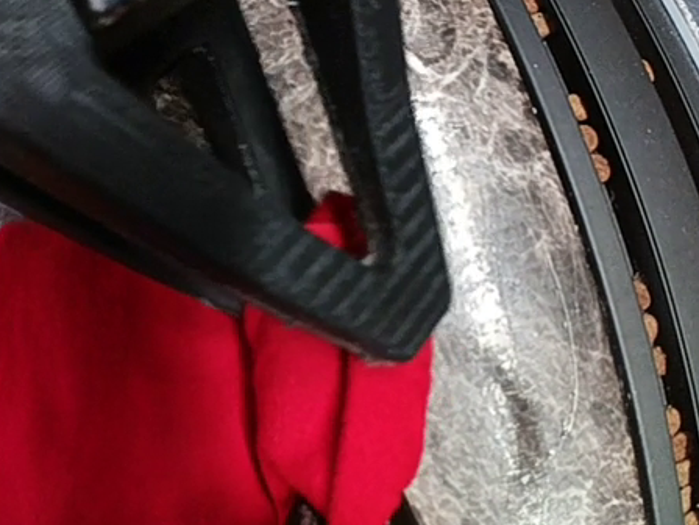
shallower of pixel x=61, y=436 and pixel x=408, y=319: pixel x=408, y=319
point-to-point distance pixel x=183, y=322–pixel x=408, y=319: 2.1 inches
pixel x=593, y=211 observed depth: 4.7 inches
